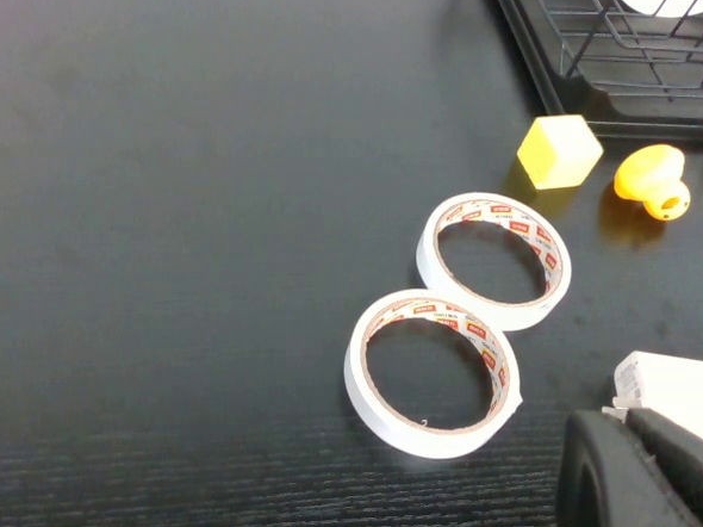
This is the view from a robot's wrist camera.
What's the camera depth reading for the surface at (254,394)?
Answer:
14.6 inches
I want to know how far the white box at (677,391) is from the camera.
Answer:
15.5 inches
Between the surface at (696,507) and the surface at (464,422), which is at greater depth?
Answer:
the surface at (464,422)
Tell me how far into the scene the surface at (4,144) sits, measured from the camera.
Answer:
17.2 inches
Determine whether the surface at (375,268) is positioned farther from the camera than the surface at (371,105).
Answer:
no
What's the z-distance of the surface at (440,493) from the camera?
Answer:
14.1 inches
